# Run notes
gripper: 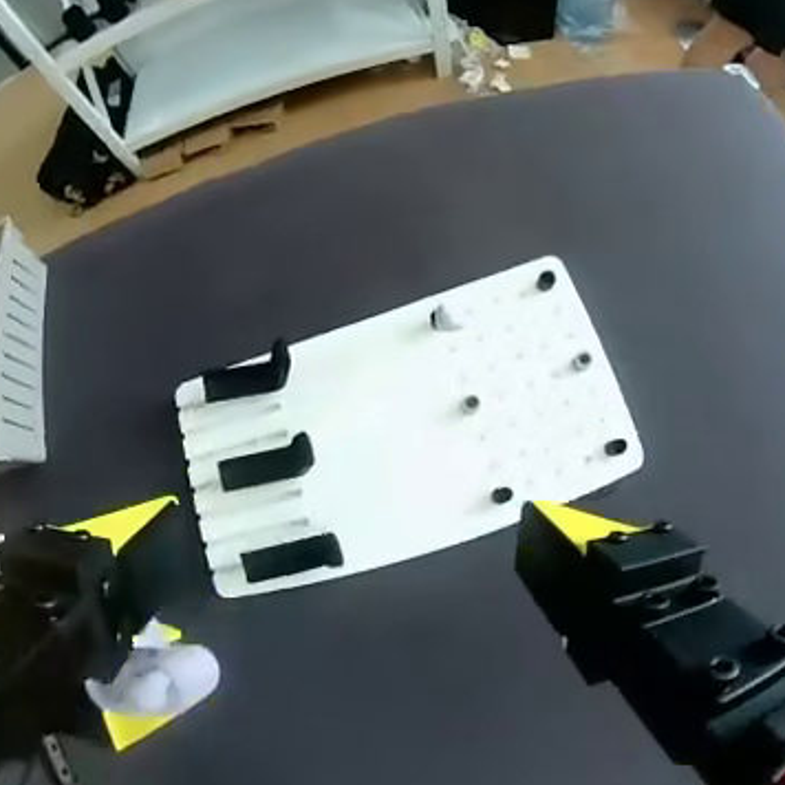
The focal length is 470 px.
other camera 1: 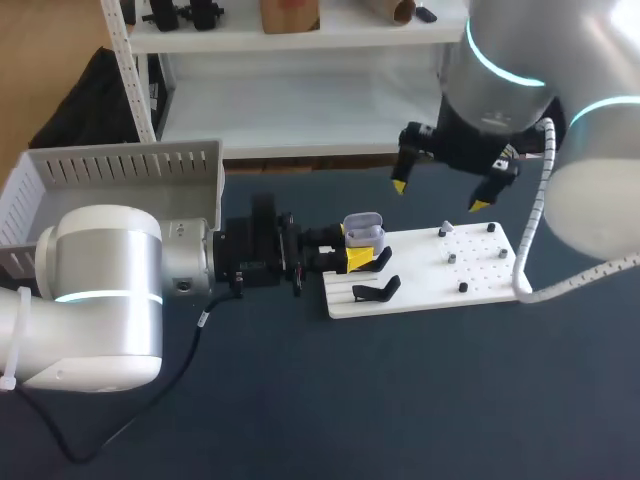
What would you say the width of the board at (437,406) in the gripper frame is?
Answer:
16.1 centimeters.
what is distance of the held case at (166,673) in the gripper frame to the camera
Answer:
11.7 centimeters.
